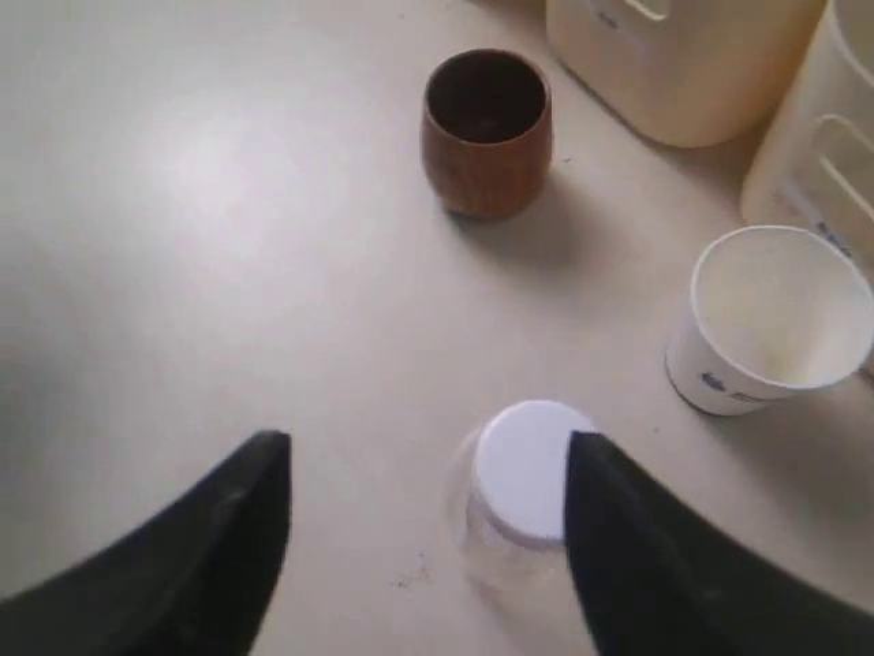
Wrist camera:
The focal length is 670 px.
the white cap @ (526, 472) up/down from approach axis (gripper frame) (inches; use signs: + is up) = -1.6
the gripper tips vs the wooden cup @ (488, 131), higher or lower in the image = lower
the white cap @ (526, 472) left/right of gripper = right
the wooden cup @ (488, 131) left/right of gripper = right
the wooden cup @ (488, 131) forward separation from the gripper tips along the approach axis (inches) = 12.1
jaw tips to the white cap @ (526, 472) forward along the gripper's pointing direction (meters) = 0.060
